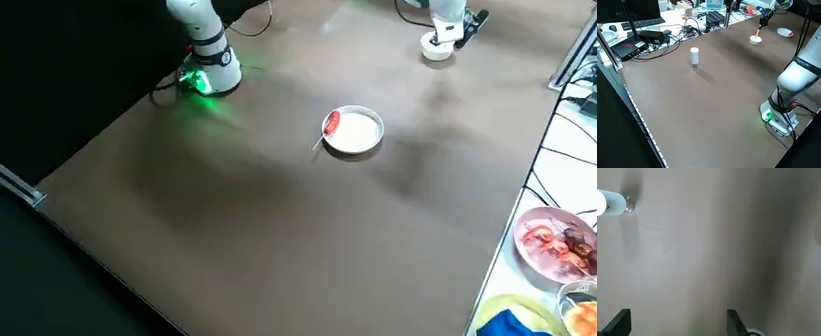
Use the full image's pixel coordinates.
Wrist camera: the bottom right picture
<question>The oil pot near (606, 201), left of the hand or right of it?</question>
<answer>Left.</answer>
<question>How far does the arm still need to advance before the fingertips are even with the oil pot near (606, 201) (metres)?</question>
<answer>About 0.22 metres.</answer>
